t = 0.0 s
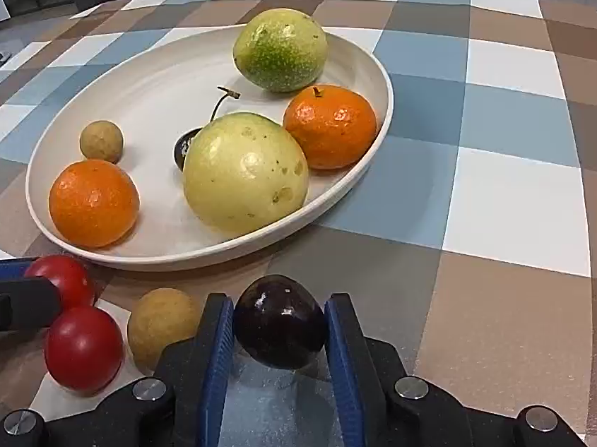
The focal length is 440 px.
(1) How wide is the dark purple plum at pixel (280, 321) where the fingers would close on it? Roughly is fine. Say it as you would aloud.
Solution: three centimetres
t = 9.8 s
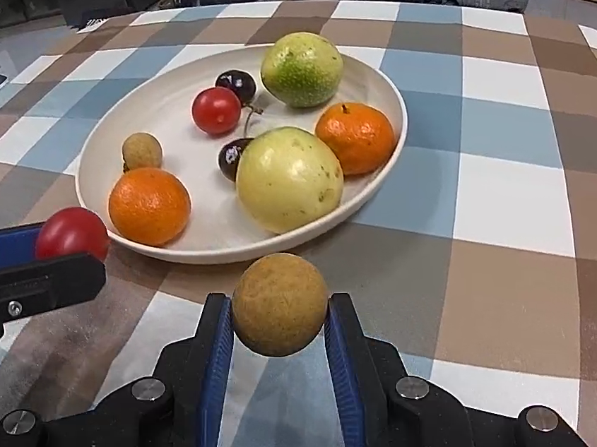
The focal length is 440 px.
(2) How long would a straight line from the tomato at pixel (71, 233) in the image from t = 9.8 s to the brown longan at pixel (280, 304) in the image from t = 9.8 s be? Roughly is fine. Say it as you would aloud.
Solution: eight centimetres
